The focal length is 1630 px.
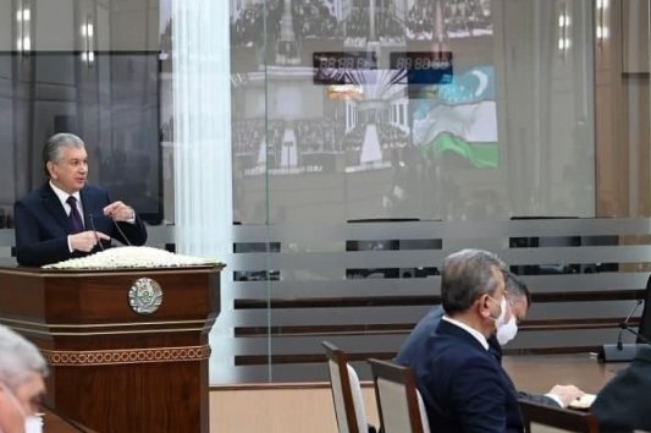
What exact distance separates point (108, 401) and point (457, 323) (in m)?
1.58

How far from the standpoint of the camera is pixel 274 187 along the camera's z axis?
31.0 ft

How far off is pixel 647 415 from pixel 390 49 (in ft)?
18.7

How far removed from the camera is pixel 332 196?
9.62m

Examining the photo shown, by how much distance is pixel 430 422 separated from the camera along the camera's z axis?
511 centimetres

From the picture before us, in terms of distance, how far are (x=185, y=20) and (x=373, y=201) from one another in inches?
62.1

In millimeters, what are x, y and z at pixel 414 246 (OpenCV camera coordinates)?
(519, 174, 9584)

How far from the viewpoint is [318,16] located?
9.64 meters

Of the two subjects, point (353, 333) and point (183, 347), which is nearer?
point (183, 347)

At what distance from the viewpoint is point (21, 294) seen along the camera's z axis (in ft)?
21.1

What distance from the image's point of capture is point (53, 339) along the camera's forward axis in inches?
241

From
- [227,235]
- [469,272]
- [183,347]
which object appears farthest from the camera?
[227,235]

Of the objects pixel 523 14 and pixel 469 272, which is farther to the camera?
pixel 523 14

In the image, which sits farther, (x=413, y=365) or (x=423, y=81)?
(x=423, y=81)

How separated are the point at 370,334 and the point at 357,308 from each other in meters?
0.18

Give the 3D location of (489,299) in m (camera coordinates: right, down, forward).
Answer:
(0.51, 0.26, 5.15)

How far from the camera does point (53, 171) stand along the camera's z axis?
6.92m

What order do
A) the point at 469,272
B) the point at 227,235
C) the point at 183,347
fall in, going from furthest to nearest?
the point at 227,235 → the point at 183,347 → the point at 469,272

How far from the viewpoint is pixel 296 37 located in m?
9.61

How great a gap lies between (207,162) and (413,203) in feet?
4.50

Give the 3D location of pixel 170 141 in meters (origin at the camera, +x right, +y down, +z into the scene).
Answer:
(-0.91, -0.44, 9.48)

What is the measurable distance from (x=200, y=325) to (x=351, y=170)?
3.56m

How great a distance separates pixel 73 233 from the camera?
687cm
